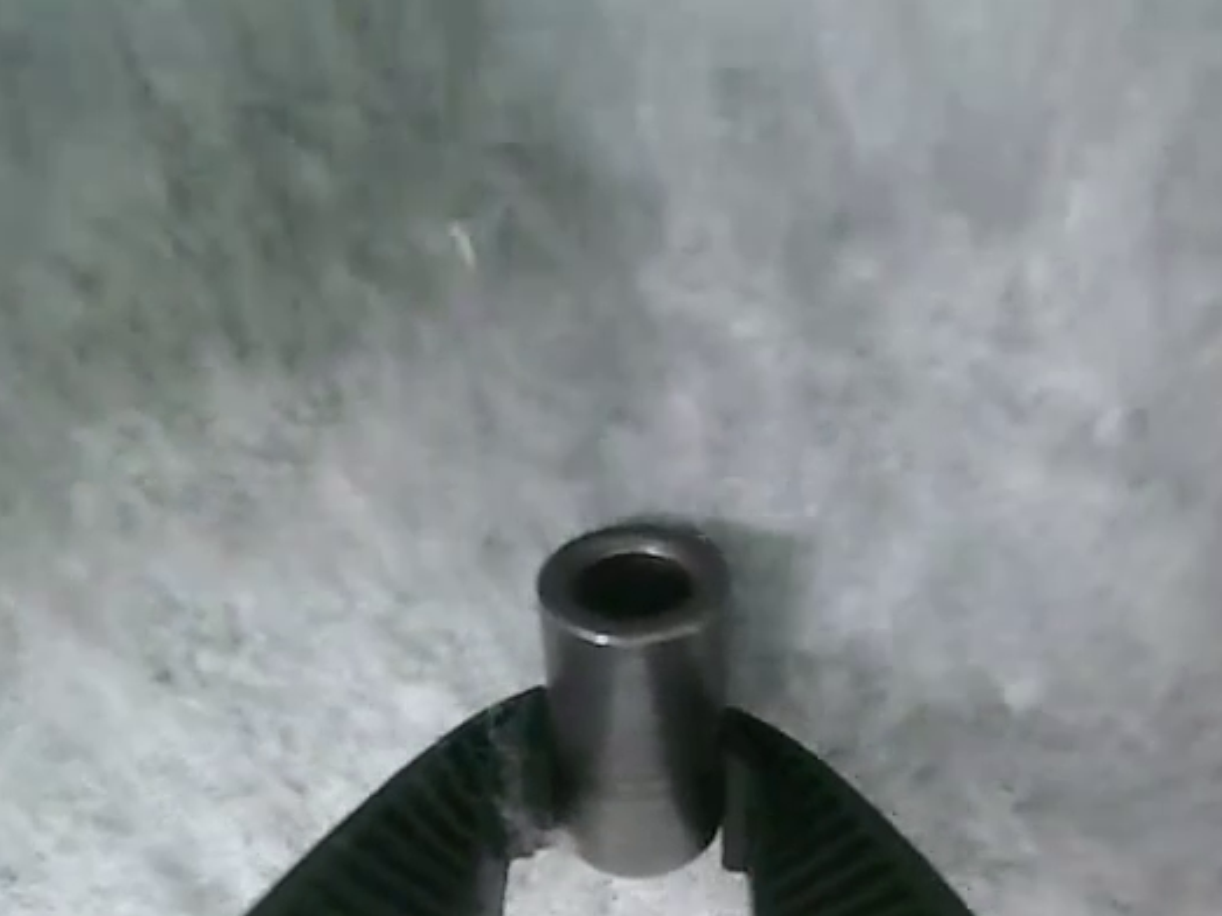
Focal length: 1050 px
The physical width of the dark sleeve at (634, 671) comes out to 1.8 cm.
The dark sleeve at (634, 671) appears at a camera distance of 9.6 cm.
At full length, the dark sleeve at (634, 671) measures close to 3.9 cm.
